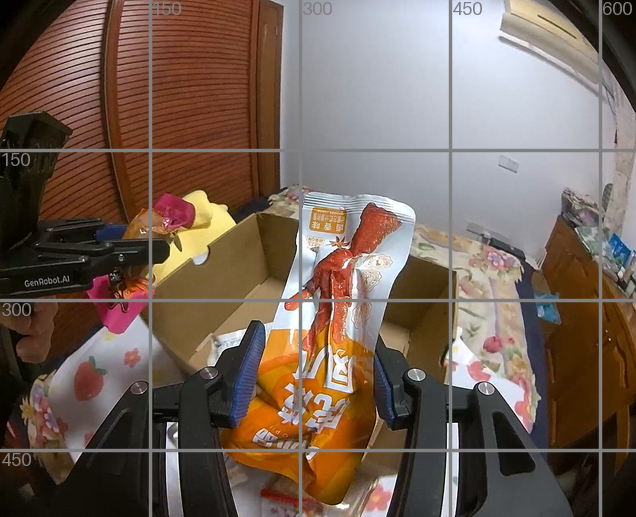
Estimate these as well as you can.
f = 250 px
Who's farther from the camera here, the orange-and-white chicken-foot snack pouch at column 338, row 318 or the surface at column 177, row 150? the surface at column 177, row 150
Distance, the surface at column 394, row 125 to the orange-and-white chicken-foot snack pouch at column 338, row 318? 1950 millimetres
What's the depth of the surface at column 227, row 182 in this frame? 1084 millimetres
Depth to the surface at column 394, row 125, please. 1598 millimetres
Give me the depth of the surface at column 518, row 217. 1419 millimetres
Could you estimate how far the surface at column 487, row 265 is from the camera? 974 millimetres
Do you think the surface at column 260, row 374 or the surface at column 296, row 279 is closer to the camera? the surface at column 260, row 374
